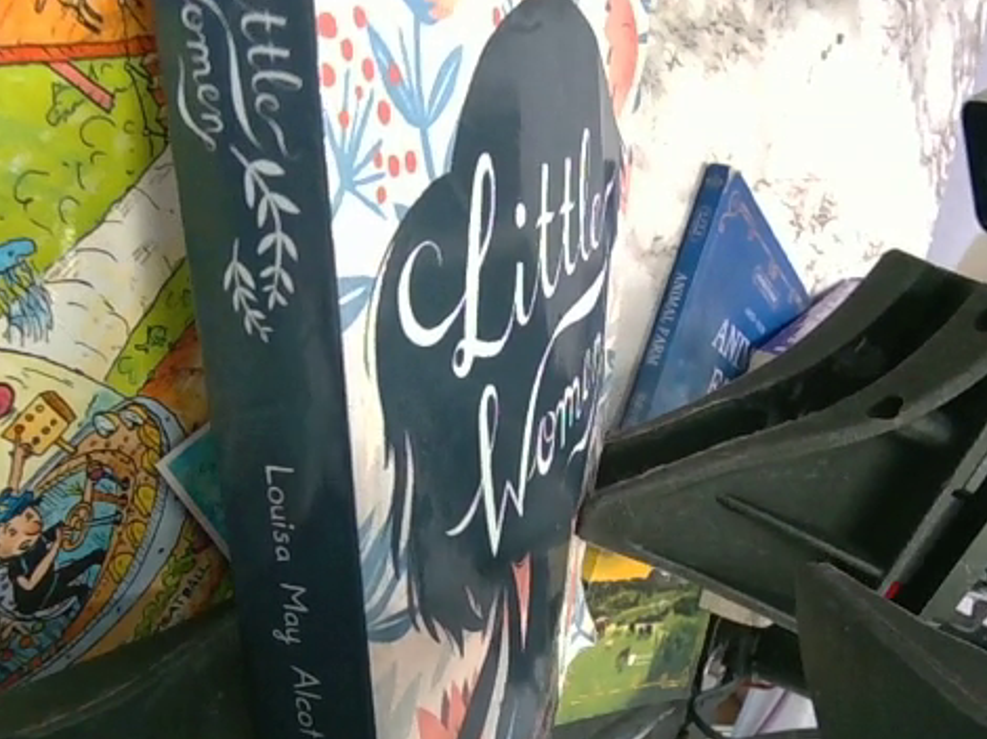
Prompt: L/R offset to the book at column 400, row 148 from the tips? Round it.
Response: left: 2 cm

